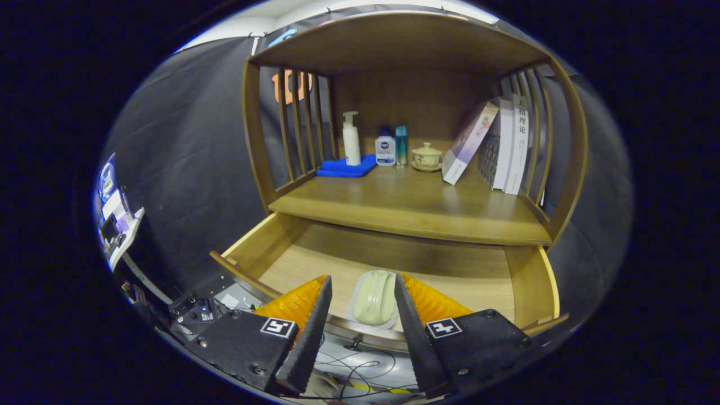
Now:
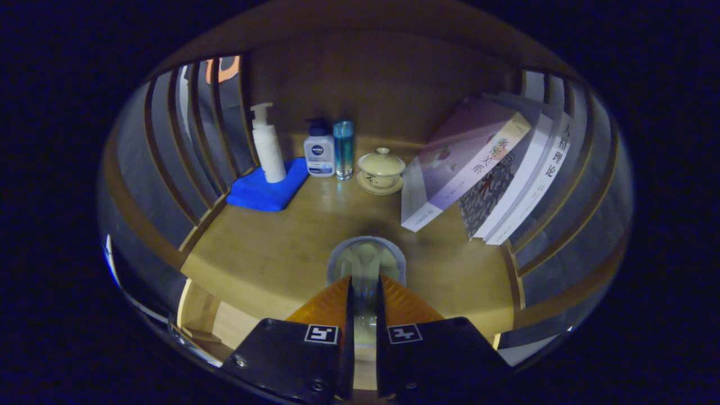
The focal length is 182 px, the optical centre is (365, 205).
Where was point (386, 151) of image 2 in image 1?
[428, 144]
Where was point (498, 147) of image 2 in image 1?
[484, 121]
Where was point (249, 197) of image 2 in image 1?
[334, 169]
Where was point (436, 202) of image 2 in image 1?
[461, 158]
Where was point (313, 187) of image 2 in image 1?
[380, 172]
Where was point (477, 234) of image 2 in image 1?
[495, 184]
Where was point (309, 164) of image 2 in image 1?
[378, 156]
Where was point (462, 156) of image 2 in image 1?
[468, 131]
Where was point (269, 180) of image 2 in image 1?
[349, 163]
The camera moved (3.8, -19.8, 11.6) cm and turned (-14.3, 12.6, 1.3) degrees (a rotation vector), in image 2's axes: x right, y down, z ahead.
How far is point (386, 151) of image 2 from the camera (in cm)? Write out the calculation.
Match in image 1: (428, 144)
Lens distortion: too large to triangulate
Depth ≈ 29.9 cm
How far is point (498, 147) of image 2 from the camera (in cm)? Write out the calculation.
Match in image 1: (484, 121)
Lens distortion: too large to triangulate
Depth ≈ 14.2 cm
